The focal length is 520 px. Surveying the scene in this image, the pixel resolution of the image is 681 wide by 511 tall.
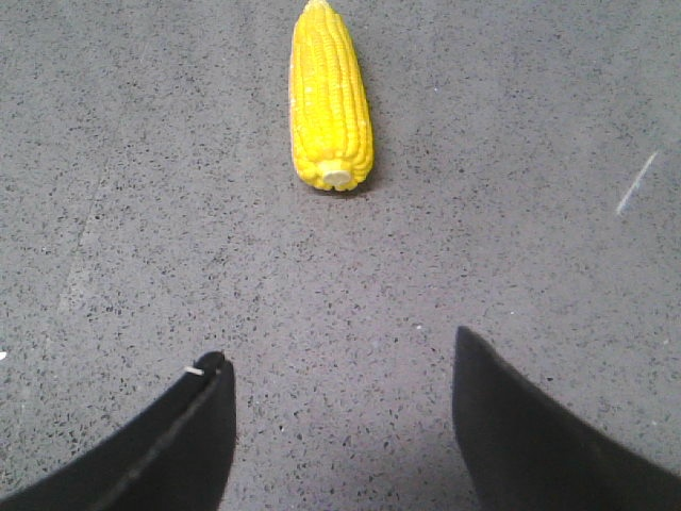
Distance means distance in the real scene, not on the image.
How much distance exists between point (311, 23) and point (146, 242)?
19.1 centimetres

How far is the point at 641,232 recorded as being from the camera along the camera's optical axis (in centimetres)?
32.5

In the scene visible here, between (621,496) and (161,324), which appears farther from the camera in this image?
(161,324)

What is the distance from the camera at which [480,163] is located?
1.168ft

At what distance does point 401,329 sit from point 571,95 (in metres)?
0.237

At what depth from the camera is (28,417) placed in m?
0.259

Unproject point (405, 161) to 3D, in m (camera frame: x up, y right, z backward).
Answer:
(0.056, 0.047, -0.357)

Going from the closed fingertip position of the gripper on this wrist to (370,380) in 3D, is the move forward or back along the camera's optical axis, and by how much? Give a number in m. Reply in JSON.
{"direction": "forward", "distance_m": 0.155}

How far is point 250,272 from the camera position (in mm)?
307

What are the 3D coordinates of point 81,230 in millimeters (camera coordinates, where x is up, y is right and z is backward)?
(8, -155, -321)

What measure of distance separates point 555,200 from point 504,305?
0.289 feet

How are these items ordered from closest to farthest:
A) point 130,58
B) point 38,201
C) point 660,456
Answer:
point 660,456
point 38,201
point 130,58

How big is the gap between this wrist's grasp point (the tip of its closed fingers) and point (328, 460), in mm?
152

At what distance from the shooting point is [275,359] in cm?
27.7

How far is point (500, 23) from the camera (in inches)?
17.48

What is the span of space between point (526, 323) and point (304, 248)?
13.3cm

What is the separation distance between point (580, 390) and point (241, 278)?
0.628 feet

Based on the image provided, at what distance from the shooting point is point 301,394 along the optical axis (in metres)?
0.267

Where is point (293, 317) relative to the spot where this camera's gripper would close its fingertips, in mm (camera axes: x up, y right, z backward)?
(-9, -27, -174)

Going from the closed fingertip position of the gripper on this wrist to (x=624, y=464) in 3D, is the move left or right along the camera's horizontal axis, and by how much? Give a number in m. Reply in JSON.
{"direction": "right", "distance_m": 0.035}

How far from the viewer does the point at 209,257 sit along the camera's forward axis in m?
0.312

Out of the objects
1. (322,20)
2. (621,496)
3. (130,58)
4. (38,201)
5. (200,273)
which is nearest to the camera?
(621,496)

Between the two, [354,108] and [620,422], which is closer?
[620,422]

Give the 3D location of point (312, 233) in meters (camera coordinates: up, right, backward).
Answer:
(0.006, -0.015, -0.322)

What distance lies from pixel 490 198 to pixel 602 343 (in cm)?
10.9

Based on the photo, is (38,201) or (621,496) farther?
(38,201)

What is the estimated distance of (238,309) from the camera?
0.293 meters
